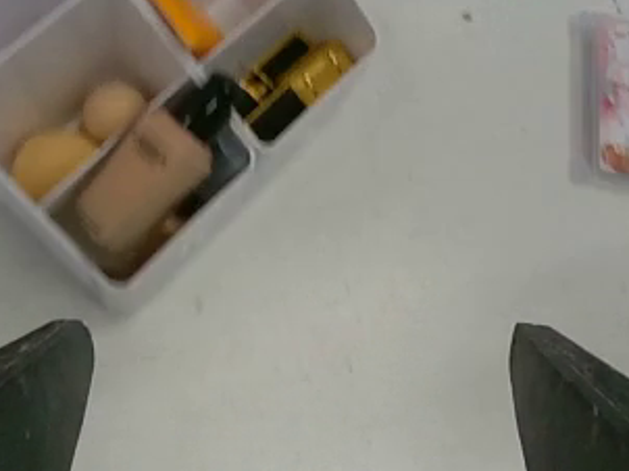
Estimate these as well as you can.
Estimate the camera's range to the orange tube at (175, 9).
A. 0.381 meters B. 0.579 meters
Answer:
A
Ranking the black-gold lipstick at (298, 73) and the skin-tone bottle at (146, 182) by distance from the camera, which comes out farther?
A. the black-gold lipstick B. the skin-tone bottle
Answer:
A
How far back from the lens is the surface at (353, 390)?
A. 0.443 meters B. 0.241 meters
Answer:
A
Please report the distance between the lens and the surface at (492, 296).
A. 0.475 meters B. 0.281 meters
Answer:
A
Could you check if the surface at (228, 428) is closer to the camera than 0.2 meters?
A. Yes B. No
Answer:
B
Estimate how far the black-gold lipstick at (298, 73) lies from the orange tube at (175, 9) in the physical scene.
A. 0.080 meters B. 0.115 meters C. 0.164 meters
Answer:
A
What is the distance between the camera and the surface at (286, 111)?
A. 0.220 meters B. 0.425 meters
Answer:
B
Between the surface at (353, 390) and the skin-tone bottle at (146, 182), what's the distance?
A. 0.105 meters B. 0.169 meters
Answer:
B
